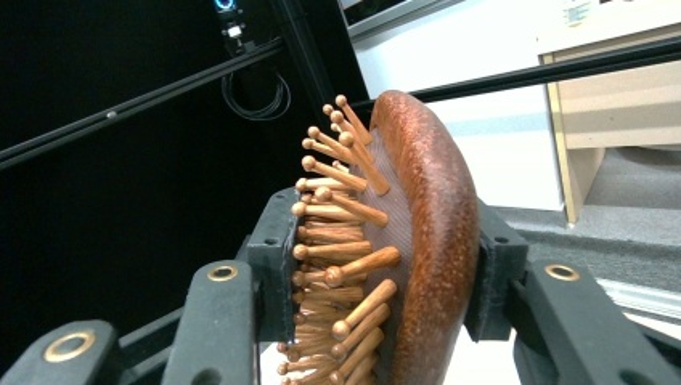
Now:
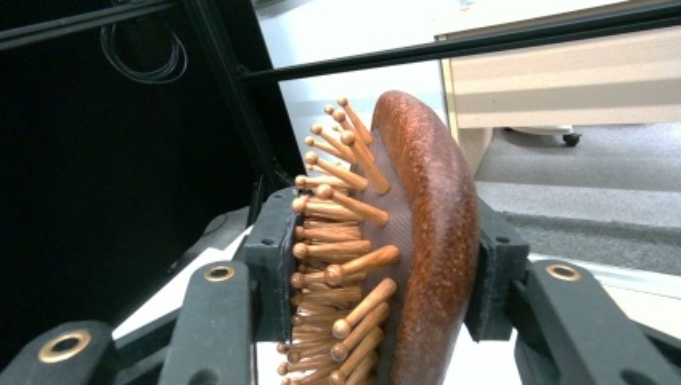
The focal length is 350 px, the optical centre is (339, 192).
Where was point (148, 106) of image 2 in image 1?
[257, 141]
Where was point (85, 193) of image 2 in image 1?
[208, 219]
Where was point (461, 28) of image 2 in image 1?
[571, 44]
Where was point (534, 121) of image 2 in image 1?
[666, 138]
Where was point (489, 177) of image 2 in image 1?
[604, 200]
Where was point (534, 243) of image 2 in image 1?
[674, 279]
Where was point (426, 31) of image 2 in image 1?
[530, 52]
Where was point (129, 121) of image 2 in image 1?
[242, 155]
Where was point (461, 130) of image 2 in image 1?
[569, 151]
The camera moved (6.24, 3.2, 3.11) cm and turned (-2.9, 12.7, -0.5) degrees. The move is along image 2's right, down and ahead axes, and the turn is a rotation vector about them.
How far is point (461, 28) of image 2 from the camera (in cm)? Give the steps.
Same point in image 1: (571, 44)
Lens distortion: small
Without the rotation = (571, 44) rotated by (2.9, -12.7, 0.5) degrees = (477, 42)
Parallax in x = 477 − 461 = 16 px
Pixels from centre = 477 − 339 = 138 px
Depth = (focal length × move right − pixels from centre × move ahead) ÷ parallax = (350 × 6.24 − 138 × 3.11) ÷ 16 = (2184 − 429.18) ÷ 16 = 1754.82 ÷ 16 = 109.7 cm
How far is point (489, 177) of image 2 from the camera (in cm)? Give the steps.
Same point in image 1: (604, 200)
Lens distortion: small
Without the rotation = (604, 200) rotated by (2.9, -12.7, 0.5) degrees = (498, 184)
Parallax in x = 498 − 489 = 9 px, too small to triangulate
Depth by eye ≈ 155.3 cm
